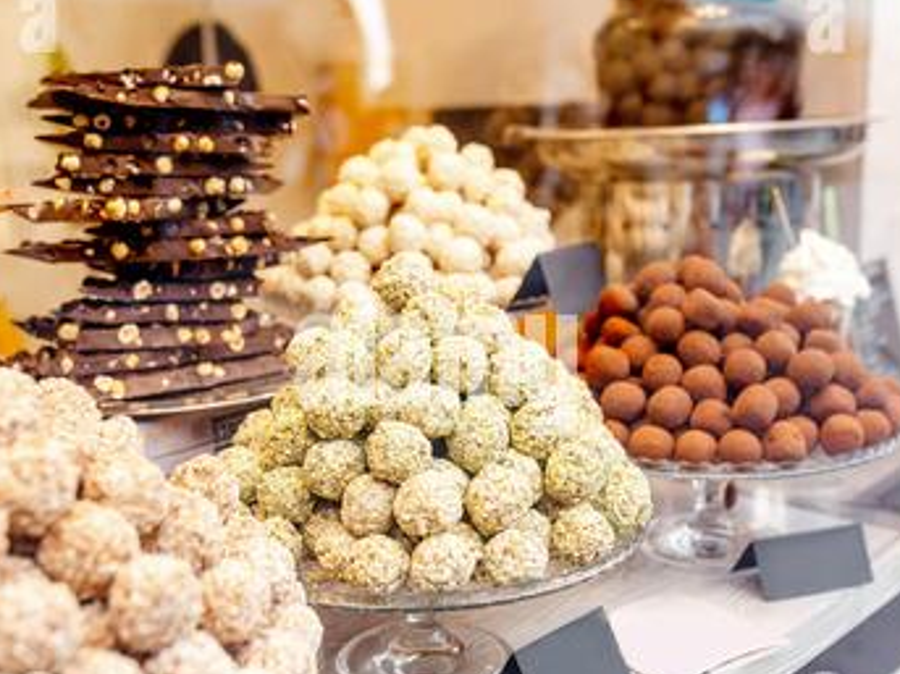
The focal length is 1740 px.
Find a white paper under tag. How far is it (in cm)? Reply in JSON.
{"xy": [686, 638], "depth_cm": 114.6}
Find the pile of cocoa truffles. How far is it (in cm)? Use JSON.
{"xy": [730, 371], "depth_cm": 125.2}
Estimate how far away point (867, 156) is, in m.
1.695
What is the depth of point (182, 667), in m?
0.844
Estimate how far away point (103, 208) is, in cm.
127.4
